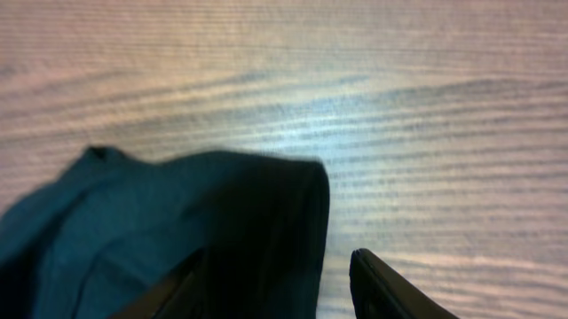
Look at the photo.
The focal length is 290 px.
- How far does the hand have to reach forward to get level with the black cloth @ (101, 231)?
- approximately 7.6 centimetres
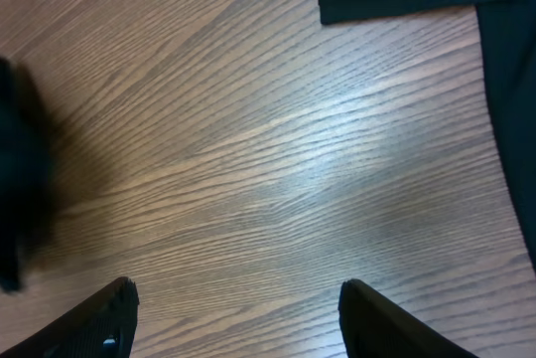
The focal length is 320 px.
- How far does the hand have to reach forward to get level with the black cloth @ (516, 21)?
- approximately 17.7 centimetres
